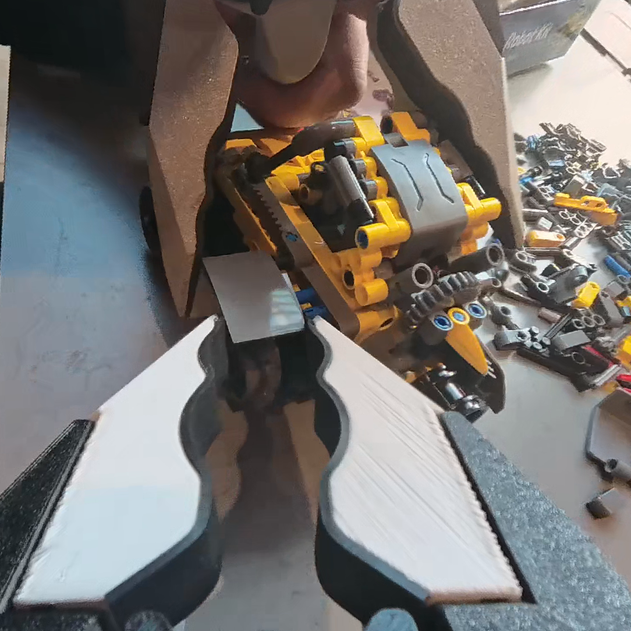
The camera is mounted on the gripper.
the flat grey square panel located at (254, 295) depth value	150mm
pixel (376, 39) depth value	197mm
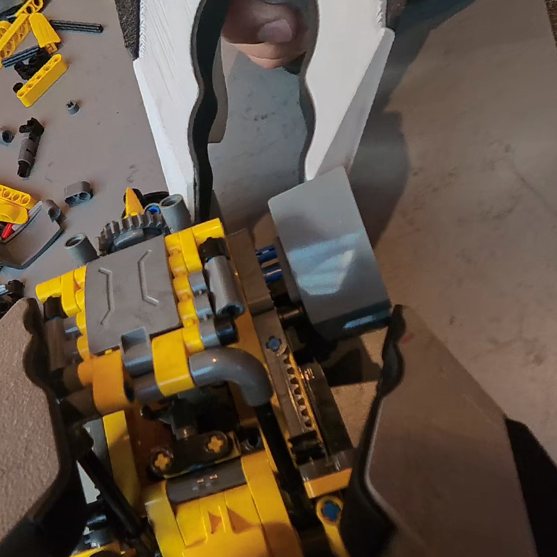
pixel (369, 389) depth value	170mm
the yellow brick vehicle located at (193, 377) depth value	91mm
